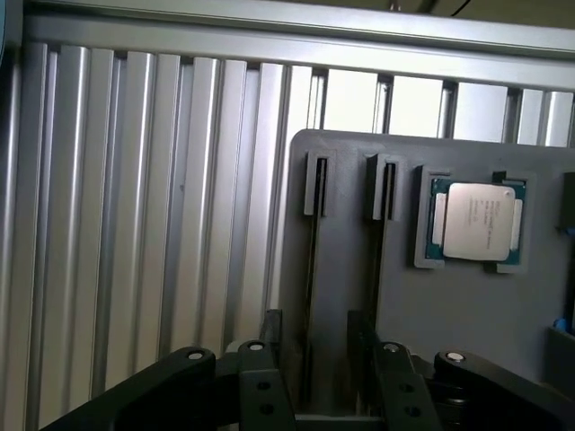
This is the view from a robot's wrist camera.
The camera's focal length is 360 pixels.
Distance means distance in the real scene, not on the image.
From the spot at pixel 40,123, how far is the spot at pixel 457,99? That's roughly 25.2 cm.
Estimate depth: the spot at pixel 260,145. About 21.1 cm.
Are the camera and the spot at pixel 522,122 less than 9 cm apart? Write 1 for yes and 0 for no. 0
